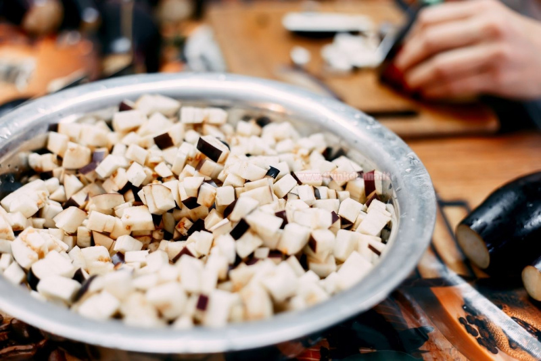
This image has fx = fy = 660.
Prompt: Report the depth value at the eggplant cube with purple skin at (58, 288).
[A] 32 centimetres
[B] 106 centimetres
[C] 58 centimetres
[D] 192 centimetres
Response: A

